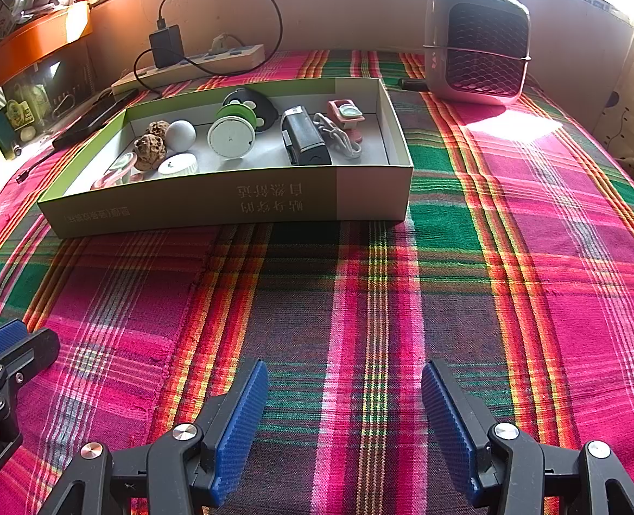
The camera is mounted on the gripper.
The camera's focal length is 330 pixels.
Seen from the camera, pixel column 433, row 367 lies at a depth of 10.0 centimeters.
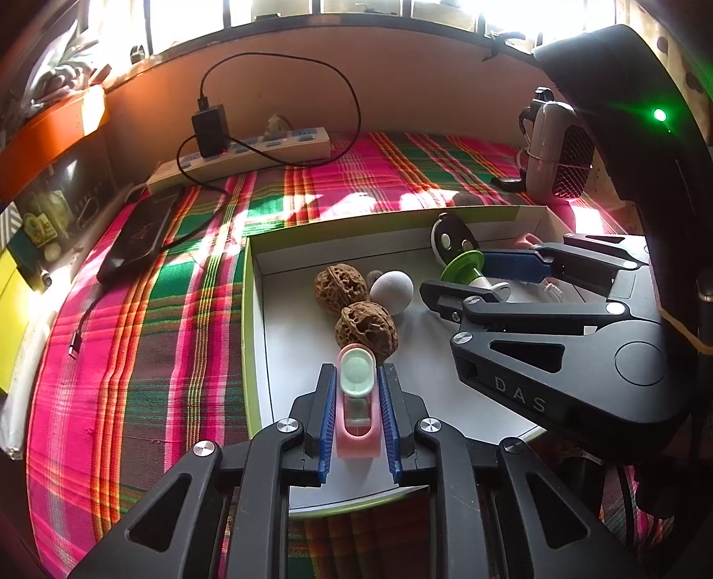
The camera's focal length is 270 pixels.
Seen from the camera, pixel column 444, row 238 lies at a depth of 16.2 centimeters.
